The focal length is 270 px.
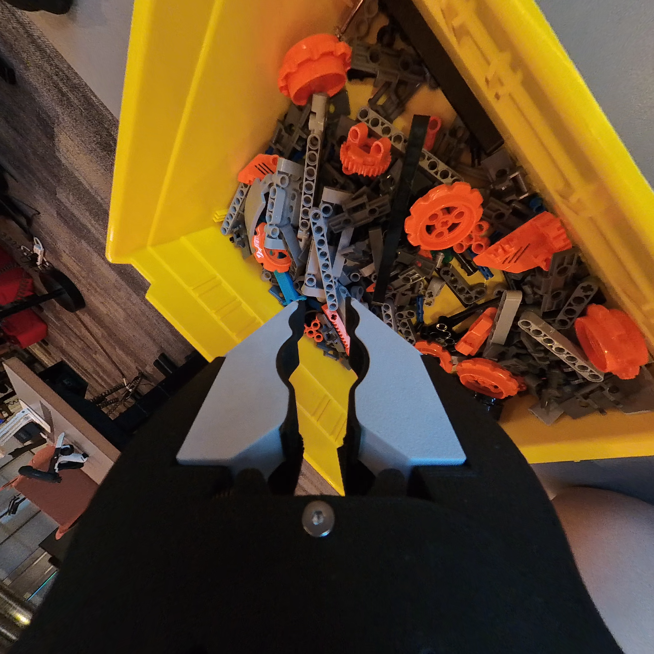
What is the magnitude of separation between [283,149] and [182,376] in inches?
49.49

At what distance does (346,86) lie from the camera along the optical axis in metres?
0.158

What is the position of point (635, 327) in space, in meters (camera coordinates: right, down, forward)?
(0.143, 0.000, 0.127)

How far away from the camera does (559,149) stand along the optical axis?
0.079 m

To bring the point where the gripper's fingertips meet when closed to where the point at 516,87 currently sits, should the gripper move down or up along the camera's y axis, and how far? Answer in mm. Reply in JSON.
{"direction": "up", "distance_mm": 54}

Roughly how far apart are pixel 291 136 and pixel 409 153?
8.0 cm

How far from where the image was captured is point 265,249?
0.200 m

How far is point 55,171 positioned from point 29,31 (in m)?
0.616

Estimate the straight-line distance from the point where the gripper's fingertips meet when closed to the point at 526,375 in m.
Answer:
0.144

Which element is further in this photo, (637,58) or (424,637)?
(637,58)

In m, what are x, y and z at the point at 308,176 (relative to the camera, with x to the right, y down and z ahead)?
(-0.011, -0.091, 0.165)

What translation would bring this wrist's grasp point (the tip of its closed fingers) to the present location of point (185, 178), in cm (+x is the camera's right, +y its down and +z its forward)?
(-8.5, -7.5, 1.3)

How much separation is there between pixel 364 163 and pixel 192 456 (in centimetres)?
15.6

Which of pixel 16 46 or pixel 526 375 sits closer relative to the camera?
pixel 526 375

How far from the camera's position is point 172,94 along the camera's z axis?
0.119 metres

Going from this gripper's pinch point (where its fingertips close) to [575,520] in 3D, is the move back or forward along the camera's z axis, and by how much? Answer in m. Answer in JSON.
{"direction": "forward", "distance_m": 0.053}

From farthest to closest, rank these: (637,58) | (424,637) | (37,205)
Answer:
1. (37,205)
2. (637,58)
3. (424,637)

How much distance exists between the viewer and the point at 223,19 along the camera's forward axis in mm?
107

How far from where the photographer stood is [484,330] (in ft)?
0.600

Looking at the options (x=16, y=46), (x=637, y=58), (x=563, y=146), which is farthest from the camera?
(x=16, y=46)

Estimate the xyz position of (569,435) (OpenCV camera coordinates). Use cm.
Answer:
(14.8, 6.6, 16.7)

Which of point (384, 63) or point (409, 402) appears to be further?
point (384, 63)

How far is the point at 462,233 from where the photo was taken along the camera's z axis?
0.153 metres

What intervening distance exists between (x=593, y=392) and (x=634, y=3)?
0.178m

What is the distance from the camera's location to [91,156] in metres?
1.331

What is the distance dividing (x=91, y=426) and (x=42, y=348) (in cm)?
425.7

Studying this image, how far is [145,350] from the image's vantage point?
2292 millimetres
